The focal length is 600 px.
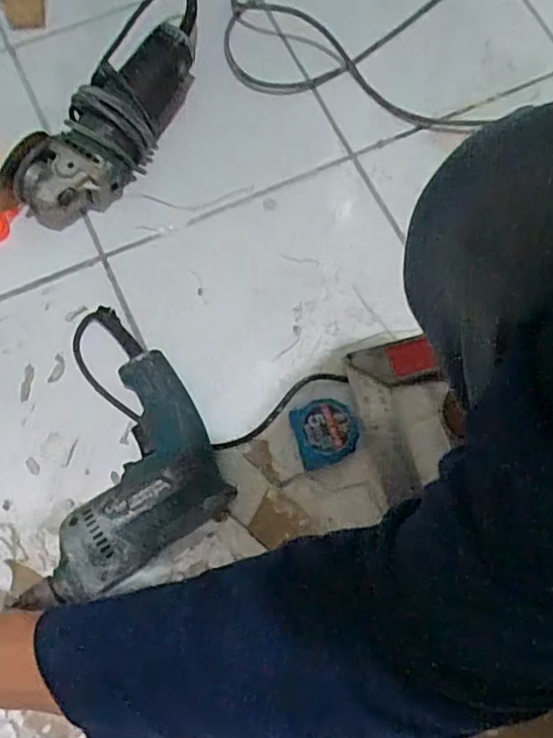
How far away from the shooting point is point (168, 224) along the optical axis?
2.140 feet

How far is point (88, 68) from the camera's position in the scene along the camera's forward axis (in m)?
0.688

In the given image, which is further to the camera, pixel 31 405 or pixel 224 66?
pixel 224 66

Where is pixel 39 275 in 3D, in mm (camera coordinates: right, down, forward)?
(-260, -102, 657)

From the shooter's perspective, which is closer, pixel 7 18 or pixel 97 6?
pixel 7 18

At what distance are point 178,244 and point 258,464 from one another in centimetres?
25.3

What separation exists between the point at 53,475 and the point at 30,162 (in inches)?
12.37

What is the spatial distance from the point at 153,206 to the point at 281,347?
8.44 inches

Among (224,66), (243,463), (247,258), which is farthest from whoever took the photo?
(224,66)

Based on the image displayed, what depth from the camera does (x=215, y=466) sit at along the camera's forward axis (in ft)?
1.765

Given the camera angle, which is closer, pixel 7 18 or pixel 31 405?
pixel 31 405

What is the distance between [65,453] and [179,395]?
0.128m

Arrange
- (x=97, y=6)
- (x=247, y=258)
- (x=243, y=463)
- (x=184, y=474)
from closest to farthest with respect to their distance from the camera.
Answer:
1. (x=184, y=474)
2. (x=243, y=463)
3. (x=247, y=258)
4. (x=97, y=6)

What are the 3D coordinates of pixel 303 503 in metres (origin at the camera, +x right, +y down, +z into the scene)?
(0.026, 0.129, 0.567)

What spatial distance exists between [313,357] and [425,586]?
1.158 ft

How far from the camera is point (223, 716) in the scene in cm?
28.6

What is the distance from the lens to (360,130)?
69.5cm

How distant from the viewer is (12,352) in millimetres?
609

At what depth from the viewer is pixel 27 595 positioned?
489mm

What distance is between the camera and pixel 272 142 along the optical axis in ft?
2.400

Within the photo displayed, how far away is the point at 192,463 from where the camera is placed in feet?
1.709

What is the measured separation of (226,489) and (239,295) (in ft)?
0.700

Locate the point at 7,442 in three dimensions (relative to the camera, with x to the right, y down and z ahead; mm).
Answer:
(-261, 71, 577)
